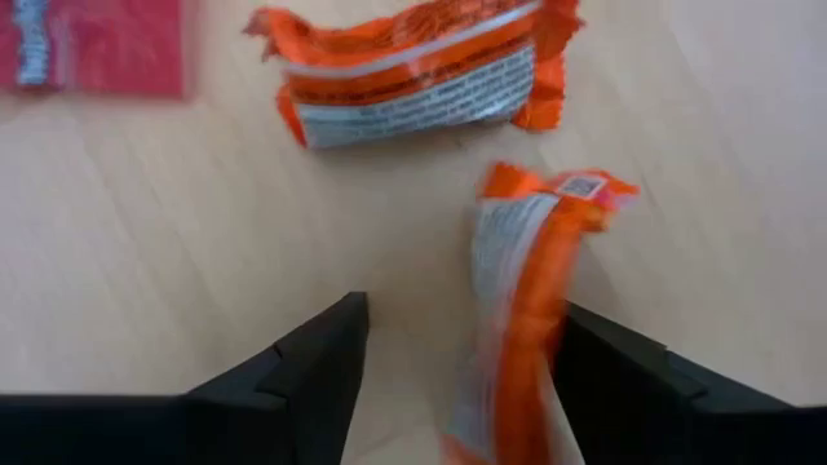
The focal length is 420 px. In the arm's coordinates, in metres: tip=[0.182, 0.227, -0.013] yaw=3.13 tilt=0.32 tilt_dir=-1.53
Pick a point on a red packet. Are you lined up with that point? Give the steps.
Red packet: at (91, 45)
Going straight down, the gripper lands at: (455, 305)
Gap right in the picture ≈ -0.089 m
Gap up in the picture ≈ 0.064 m
Picture right, in the arm's axes = (cos(yaw), sin(yaw)) = (cos(3.13), sin(3.13)) = (-1.000, 0.012)
Picture up, in the arm's axes = (-sin(yaw), cos(yaw)) = (-0.012, -1.000)
Move = gap right · picture right + gap up · picture up = -0.089 · (-1.000, 0.012) + 0.064 · (-0.012, -1.000) = (0.088, -0.065) m
Target = tip + move = (0.182, 0.227) + (0.088, -0.065) = (0.270, 0.162) m
Distance to move = √(0.088² + (-0.065)²) = 0.109 m
Lined up (within 0.02 m)? 0.109 ≥ 0.02, so no
